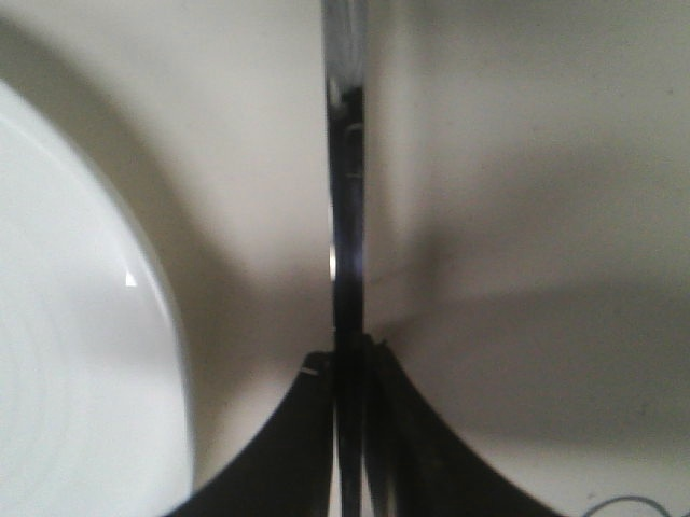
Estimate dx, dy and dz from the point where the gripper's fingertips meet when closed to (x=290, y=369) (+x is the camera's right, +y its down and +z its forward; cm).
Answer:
(-1.5, -0.2, 1.1)

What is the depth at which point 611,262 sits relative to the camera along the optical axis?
0.119 metres

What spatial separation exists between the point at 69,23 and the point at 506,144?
9.8 cm

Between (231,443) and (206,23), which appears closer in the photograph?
(206,23)

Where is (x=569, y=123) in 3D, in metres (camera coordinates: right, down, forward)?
(0.049, -0.026, 0.114)

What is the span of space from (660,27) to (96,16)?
0.383 ft

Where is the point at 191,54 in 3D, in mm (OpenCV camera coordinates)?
(-32, -41, 114)

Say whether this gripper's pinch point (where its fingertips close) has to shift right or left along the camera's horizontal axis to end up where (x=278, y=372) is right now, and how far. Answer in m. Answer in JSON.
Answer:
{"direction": "left", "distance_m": 0.018}

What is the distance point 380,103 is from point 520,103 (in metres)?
0.030

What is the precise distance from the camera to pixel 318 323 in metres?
0.125

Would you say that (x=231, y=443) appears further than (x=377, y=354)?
Yes

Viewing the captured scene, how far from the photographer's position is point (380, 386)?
9.5 cm

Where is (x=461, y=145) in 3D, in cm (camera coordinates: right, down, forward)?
(2.6, -2.2, 11.7)

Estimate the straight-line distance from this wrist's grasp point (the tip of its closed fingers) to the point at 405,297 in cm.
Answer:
2.4

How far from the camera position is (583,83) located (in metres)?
0.112

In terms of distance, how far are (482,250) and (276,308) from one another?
0.162 ft

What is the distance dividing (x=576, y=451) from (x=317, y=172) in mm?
91

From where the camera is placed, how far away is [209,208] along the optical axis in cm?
12.1

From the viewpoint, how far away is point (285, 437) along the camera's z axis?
0.260 ft

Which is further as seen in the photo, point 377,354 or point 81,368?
point 81,368

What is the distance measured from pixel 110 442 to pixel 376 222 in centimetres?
8.8

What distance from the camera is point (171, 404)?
0.416 feet

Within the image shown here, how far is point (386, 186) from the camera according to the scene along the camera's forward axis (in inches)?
4.69

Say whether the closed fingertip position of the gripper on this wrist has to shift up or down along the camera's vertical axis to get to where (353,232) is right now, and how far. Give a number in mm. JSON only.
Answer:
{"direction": "up", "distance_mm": 35}

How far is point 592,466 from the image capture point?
0.130 meters
